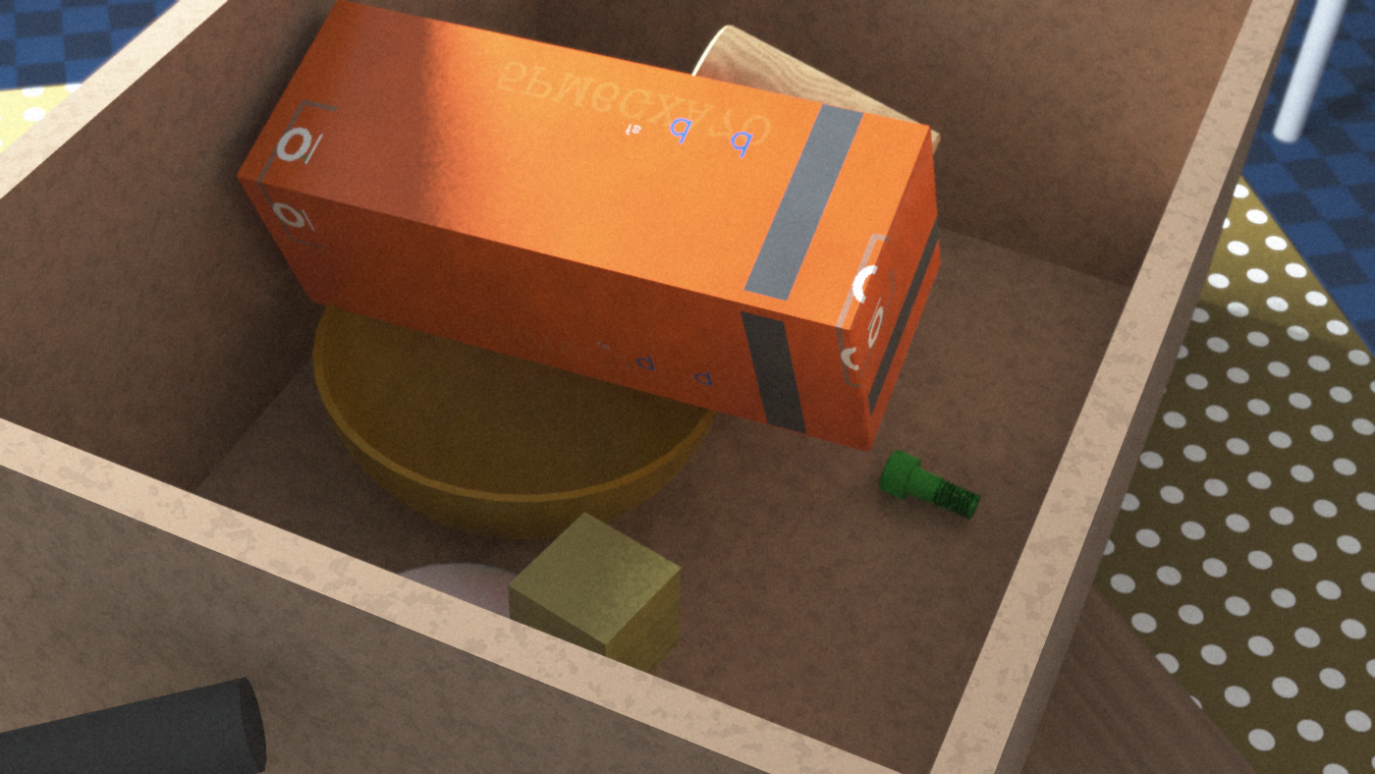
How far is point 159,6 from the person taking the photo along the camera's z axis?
2.192 meters

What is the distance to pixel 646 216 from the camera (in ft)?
1.856

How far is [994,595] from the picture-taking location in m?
0.650

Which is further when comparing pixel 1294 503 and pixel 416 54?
pixel 1294 503

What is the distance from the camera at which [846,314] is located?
1.769 ft

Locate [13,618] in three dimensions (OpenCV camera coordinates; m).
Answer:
(-0.168, 0.058, 0.484)

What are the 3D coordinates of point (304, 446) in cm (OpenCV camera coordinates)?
(-13.3, 2.1, 67.9)

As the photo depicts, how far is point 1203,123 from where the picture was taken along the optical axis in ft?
1.854

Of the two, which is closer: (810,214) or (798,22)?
(810,214)

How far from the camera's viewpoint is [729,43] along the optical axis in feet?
2.051

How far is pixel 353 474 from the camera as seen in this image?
2.200 ft

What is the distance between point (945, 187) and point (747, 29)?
0.328 feet

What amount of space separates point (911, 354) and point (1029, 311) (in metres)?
0.055

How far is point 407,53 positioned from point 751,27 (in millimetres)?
194

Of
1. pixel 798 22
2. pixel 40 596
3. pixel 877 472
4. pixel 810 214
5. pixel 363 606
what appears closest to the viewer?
pixel 363 606

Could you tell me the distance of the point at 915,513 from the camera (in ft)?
2.214

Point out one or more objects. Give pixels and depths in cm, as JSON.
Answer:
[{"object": "bolt", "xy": [925, 485], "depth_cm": 66.9}]

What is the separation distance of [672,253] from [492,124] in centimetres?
7.6
